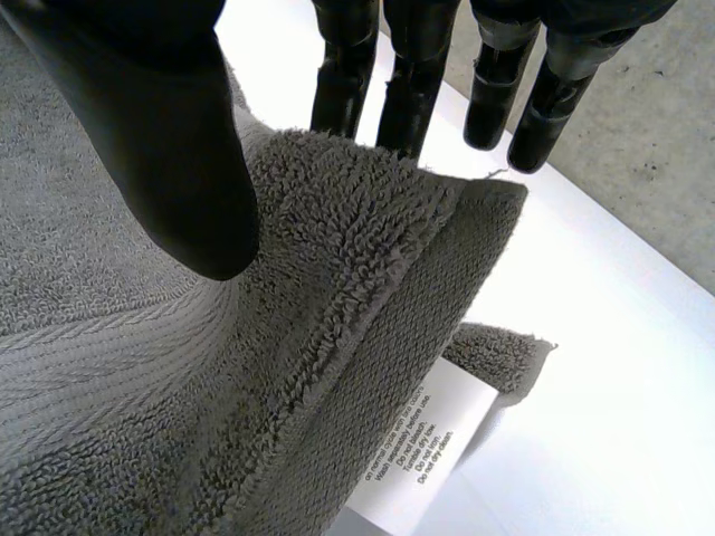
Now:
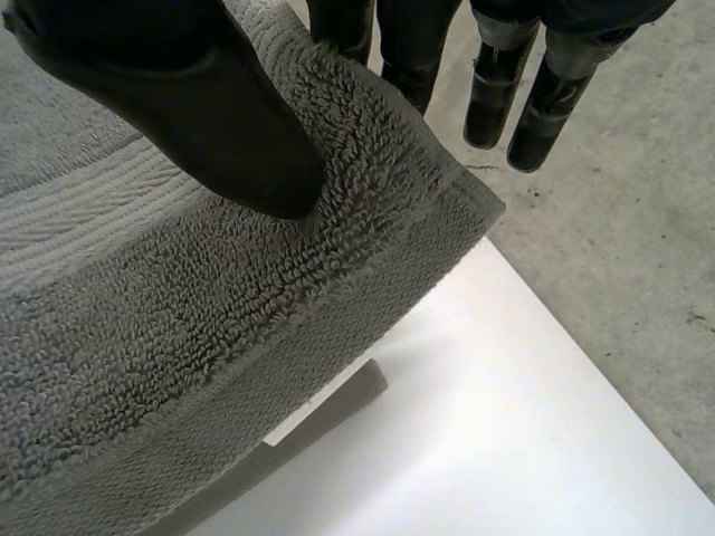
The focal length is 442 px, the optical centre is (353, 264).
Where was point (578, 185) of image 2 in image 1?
[696, 155]
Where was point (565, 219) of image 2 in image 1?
[686, 186]
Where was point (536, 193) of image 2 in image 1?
[653, 166]
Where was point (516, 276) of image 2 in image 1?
[643, 242]
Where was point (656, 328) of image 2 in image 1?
out of view
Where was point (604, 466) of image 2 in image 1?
out of view
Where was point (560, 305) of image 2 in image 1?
[689, 262]
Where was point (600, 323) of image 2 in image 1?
out of view
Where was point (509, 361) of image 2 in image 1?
[664, 318]
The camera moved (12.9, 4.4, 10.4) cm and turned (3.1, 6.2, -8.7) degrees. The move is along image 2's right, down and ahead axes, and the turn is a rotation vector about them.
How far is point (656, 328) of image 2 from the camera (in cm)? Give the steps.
Same point in image 1: out of view, so can't triangulate
Depth by eye ~ 45.2 cm
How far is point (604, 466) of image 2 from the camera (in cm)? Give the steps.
Same point in image 1: out of view, so can't triangulate
Depth by eye ~ 37.7 cm
